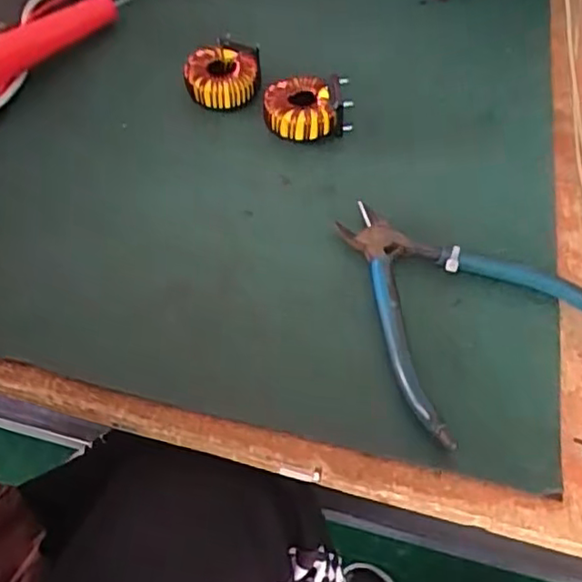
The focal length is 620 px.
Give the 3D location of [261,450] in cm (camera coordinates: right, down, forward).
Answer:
(-1.4, 7.3, 28.2)

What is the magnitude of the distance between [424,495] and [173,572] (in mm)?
124

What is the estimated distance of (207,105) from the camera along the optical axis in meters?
0.410

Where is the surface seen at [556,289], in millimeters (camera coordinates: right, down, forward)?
(140, -1, 324)

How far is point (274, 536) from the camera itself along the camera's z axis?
0.296 m

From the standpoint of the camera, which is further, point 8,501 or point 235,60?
point 235,60

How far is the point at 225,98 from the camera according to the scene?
0.401 meters

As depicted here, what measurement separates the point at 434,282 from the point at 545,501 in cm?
12.1

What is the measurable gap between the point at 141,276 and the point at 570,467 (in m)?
0.239

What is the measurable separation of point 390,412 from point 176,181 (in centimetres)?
19.7

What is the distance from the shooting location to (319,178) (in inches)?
14.65

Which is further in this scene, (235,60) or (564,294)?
(235,60)

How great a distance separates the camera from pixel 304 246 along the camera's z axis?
34.9 centimetres

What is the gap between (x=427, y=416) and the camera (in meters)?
0.282

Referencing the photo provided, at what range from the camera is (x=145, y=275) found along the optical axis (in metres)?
0.350

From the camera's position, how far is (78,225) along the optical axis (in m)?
0.373

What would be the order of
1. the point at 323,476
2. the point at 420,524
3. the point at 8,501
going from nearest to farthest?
the point at 323,476 → the point at 8,501 → the point at 420,524

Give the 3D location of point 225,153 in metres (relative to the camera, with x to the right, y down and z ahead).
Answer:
(-0.041, -0.087, 0.389)

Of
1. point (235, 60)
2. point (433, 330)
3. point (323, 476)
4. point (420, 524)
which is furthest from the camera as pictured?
point (420, 524)

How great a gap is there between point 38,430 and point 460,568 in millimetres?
614

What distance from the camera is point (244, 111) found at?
0.402 metres

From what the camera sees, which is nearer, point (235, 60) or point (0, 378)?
point (0, 378)

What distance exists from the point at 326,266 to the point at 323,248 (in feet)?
0.039
